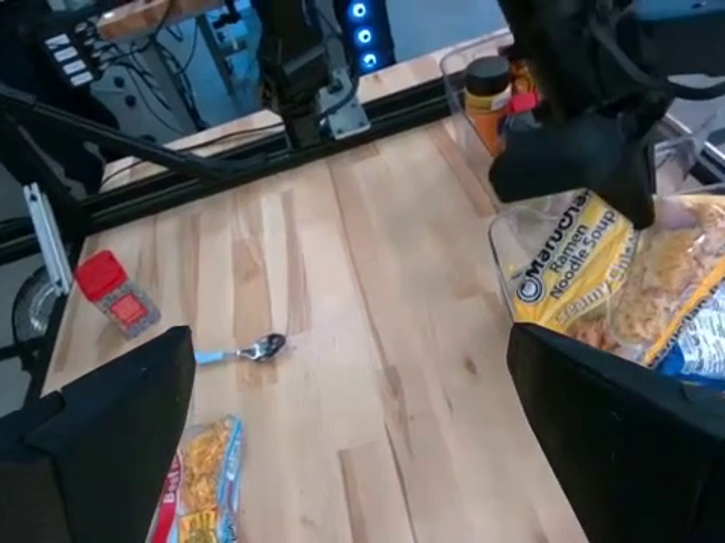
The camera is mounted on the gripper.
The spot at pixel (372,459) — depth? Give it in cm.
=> 39.6
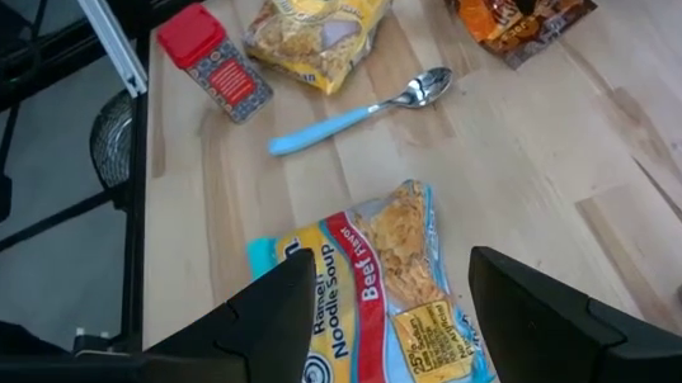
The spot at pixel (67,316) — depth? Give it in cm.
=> 149.0
